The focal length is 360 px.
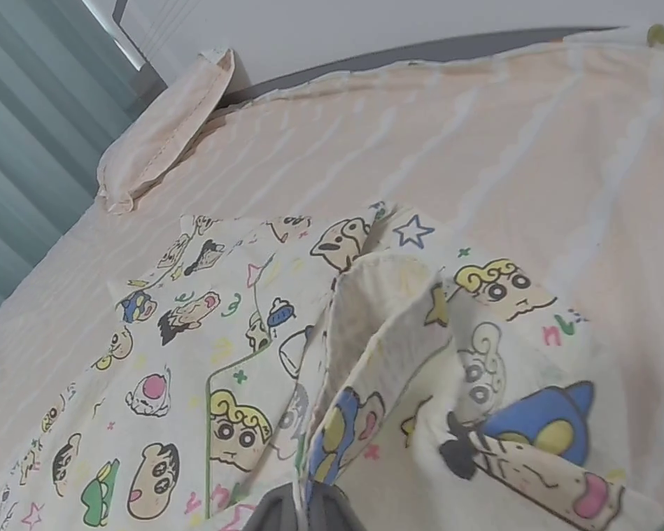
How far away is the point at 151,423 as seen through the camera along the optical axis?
215mm

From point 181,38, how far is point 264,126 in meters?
0.490

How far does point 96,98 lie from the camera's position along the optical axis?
129.9 cm

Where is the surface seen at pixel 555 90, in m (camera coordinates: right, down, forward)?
(0.187, -0.147, 0.265)

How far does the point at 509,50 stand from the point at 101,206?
996mm

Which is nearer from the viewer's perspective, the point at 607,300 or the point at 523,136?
the point at 607,300

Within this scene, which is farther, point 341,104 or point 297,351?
point 341,104

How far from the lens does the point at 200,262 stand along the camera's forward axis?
13.19 inches

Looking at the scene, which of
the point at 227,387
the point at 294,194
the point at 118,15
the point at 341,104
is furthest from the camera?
the point at 118,15

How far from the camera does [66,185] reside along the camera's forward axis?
1297 millimetres

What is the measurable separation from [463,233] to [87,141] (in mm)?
1658

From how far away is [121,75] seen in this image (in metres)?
1.337

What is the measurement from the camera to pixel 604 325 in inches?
5.48

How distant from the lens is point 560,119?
0.242 meters

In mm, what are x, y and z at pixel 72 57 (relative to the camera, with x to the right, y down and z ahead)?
(-1048, -901, 1178)

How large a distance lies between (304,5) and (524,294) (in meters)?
0.516

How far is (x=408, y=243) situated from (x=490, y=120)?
0.149 meters

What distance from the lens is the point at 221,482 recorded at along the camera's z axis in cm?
15.1

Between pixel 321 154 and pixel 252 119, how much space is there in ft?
1.039

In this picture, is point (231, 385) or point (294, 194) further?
point (294, 194)

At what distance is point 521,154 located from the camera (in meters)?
0.240

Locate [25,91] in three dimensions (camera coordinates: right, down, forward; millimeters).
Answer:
(-1206, -742, 1090)

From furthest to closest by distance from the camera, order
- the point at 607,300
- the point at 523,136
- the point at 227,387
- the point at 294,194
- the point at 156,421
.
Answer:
1. the point at 294,194
2. the point at 523,136
3. the point at 156,421
4. the point at 227,387
5. the point at 607,300
